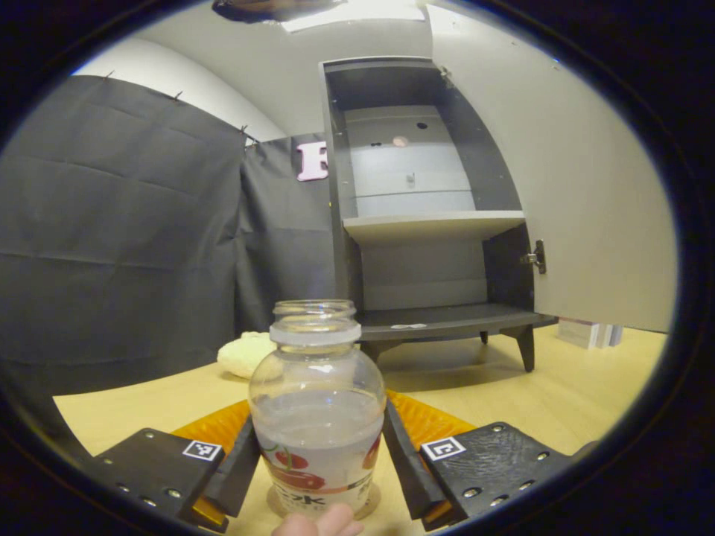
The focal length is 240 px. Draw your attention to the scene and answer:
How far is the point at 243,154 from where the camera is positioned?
47.28 inches

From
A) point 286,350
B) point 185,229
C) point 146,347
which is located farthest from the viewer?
point 185,229

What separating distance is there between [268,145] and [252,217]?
1.864 feet

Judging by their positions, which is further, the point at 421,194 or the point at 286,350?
the point at 421,194

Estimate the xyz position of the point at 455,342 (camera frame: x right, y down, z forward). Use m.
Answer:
(0.329, 0.267, 0.701)

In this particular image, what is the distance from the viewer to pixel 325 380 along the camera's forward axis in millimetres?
86

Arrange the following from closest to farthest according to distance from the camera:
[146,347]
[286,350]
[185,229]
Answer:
[286,350] < [146,347] < [185,229]

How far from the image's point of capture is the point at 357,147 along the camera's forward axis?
71.6 centimetres

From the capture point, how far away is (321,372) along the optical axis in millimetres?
87

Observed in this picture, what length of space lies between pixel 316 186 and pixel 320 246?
0.36 meters

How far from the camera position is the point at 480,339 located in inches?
26.67

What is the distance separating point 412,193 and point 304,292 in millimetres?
666

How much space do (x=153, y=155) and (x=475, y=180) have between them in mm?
1248

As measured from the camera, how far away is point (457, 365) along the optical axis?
19.38 inches

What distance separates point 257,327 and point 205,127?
1.30 metres

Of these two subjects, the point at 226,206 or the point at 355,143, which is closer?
the point at 355,143

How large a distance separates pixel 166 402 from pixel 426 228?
0.60m

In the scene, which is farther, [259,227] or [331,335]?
[259,227]

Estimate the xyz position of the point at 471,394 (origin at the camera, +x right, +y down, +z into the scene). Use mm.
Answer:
(216, 250, 338)

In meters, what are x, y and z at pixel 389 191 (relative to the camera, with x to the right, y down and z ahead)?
(0.104, -0.264, 0.698)

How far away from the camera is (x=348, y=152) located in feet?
2.18

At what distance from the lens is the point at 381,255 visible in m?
0.67

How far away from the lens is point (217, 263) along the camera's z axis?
39.29 inches
